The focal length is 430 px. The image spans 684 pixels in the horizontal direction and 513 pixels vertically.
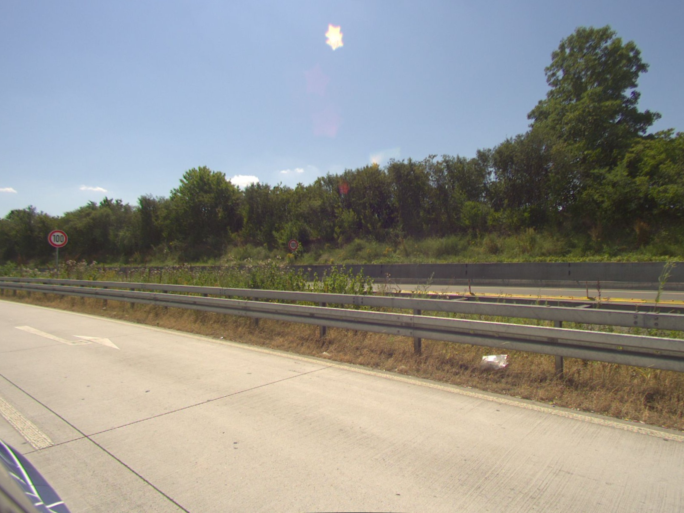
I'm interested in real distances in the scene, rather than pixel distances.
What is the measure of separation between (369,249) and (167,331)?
59.8ft

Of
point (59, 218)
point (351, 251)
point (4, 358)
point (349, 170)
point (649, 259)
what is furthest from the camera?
point (59, 218)

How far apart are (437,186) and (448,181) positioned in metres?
2.91

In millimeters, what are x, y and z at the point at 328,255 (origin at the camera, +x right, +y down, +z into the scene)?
(-887, -63, 28817)

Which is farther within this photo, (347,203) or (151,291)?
(347,203)

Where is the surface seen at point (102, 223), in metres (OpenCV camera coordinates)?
(-27.94, -3.71, 50.96)

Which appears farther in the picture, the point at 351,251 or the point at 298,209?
the point at 298,209

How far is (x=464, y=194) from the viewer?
2644 centimetres

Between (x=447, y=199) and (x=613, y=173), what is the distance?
8849mm

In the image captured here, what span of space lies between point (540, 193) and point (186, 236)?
3525 centimetres

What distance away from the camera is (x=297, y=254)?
3100 centimetres

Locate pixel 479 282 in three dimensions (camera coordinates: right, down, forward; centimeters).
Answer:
(675, 125, 2076)

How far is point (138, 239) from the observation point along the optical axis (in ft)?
157

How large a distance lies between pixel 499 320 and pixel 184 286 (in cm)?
931

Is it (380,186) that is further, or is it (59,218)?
(59,218)

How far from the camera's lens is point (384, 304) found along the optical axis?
262 inches

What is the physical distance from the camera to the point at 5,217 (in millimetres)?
78395

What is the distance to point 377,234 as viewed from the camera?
28310mm

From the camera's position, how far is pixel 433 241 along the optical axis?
24.9m

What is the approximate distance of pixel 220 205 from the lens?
40.9m

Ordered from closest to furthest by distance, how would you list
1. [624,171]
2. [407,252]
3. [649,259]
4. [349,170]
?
[649,259] → [624,171] → [407,252] → [349,170]

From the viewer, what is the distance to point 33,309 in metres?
15.0

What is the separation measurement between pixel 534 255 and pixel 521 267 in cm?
115
